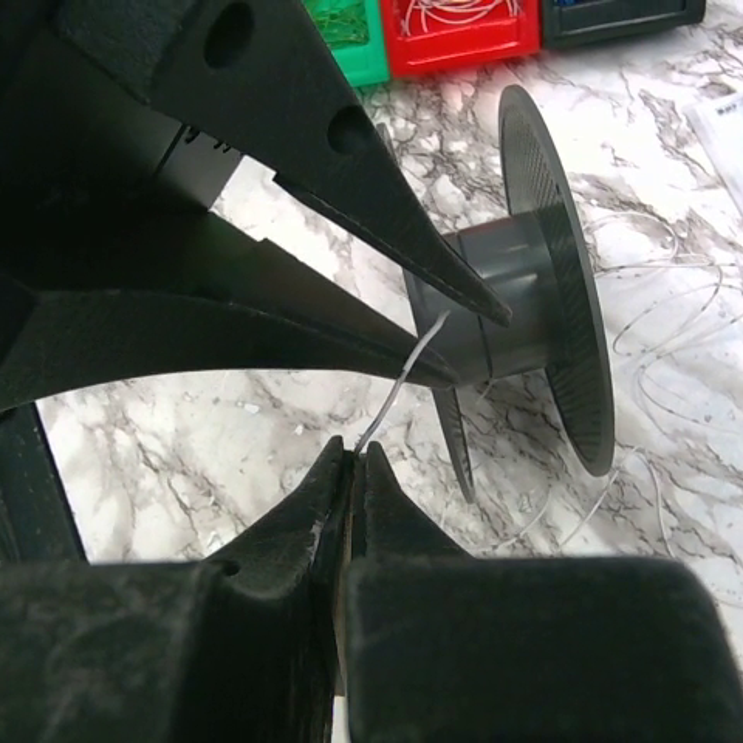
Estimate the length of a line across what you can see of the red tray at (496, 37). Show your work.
True span ≈ 12.1 cm
Edges: (386, 38), (539, 38)
Span in pixels = 539 - 386 = 153 px
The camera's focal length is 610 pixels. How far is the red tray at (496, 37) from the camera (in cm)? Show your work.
Depth = focal length × true span / span in pixels = 610 × 12.1 / 153 = 48.2 cm
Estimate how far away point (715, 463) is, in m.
0.361
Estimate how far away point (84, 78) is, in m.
0.076
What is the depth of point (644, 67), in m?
0.480
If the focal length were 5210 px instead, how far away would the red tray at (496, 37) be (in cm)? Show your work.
Depth = focal length × true span / span in pixels = 5210 × 12.1 / 153 = 412.0 cm
